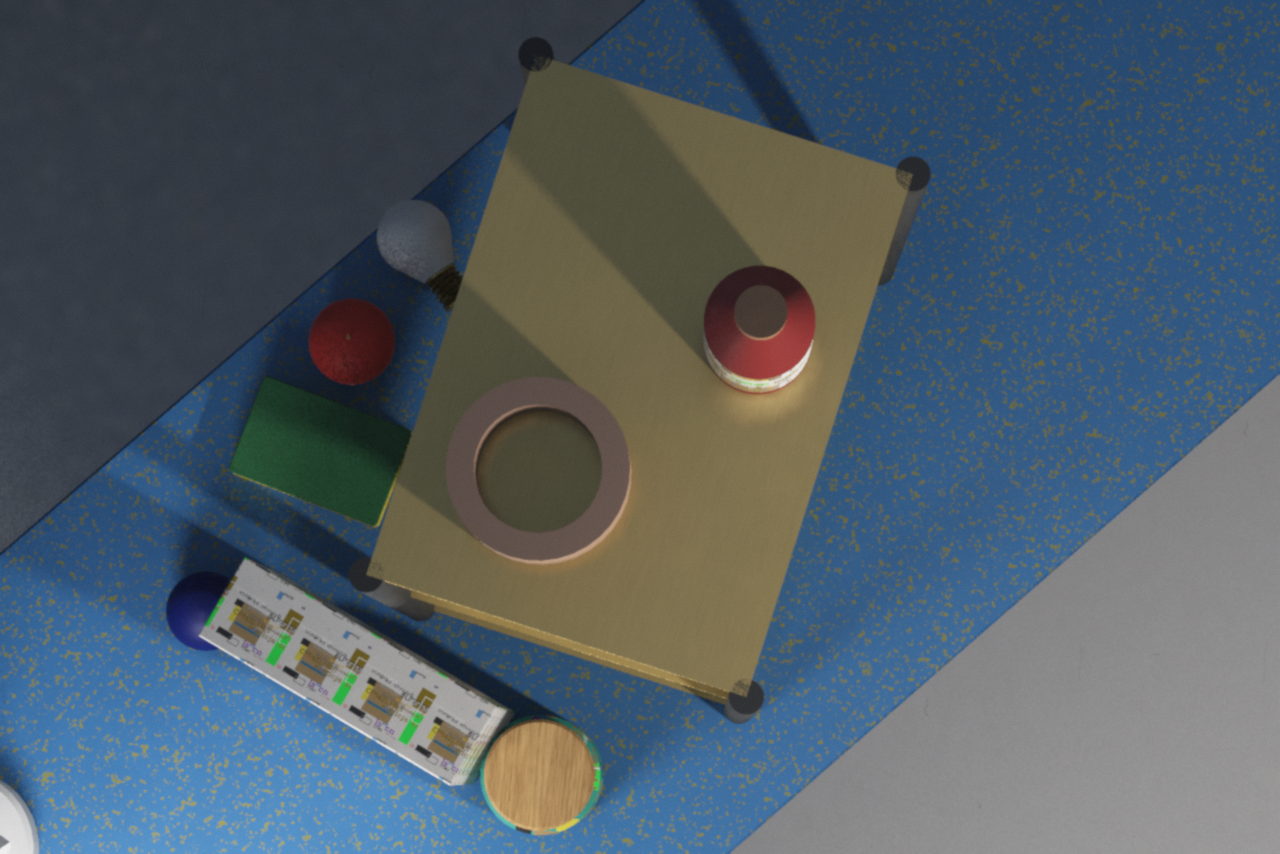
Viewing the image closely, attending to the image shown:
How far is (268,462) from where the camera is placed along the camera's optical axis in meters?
3.212

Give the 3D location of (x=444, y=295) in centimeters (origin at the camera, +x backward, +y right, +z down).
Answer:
(-320.9, -13.9, -9.4)

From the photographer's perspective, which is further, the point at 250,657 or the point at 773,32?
the point at 773,32

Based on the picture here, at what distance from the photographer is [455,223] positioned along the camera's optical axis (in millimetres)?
3251

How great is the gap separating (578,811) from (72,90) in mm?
1227

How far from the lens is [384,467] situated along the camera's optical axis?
3211mm

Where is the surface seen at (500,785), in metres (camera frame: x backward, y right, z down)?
(-3.074, -0.095, 0.245)

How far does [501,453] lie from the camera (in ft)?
8.883

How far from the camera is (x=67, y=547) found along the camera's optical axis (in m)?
3.236

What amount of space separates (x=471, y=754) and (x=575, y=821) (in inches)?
5.83

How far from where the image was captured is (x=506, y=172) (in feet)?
8.926

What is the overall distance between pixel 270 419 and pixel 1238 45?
0.748 meters

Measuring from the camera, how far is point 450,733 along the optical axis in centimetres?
293.7

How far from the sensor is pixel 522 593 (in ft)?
8.862

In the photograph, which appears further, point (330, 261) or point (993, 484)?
point (330, 261)

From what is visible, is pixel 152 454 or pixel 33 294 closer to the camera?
pixel 152 454

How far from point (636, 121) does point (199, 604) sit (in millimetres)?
630
